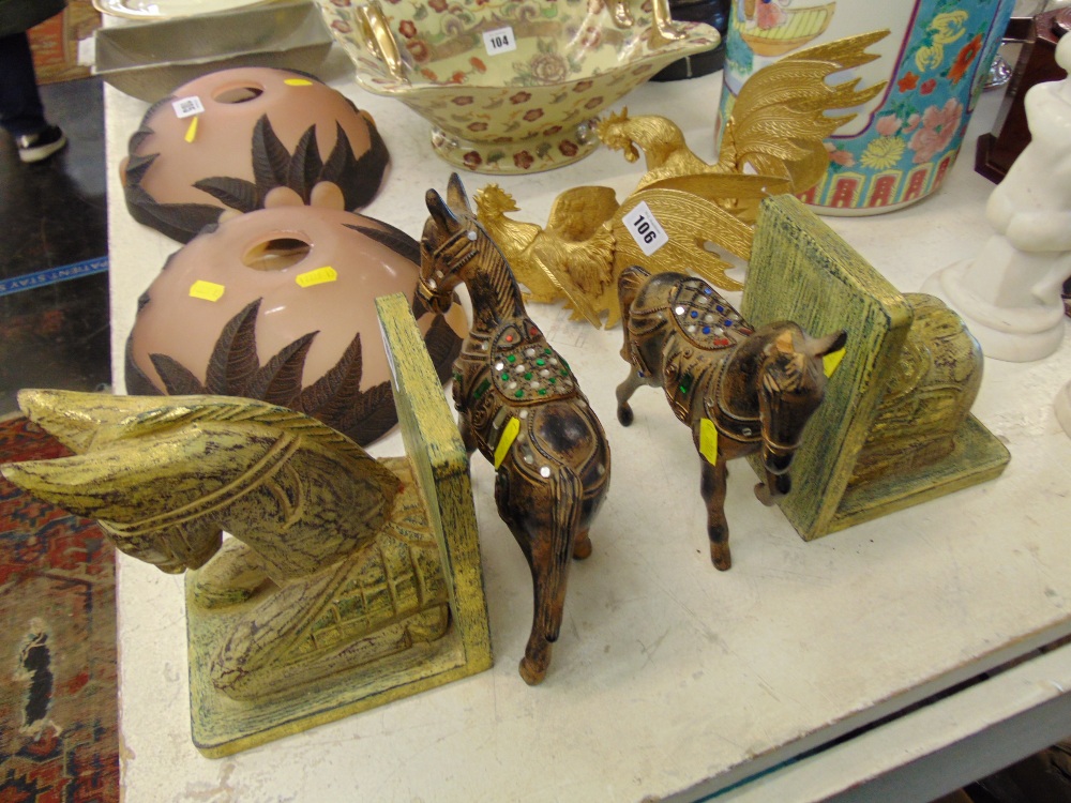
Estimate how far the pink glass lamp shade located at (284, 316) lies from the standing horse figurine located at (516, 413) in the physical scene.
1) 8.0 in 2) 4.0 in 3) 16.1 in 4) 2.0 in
1) 8.0 in
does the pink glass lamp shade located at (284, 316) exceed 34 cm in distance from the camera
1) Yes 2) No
1) Yes
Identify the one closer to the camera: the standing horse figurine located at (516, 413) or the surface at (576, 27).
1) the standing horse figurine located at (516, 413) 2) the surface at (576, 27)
1) the standing horse figurine located at (516, 413)
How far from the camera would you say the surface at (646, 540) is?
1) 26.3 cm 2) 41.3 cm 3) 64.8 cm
3) 64.8 cm
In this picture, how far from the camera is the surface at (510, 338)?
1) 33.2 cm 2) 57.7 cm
2) 57.7 cm
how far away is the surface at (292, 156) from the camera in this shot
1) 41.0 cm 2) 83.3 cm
2) 83.3 cm
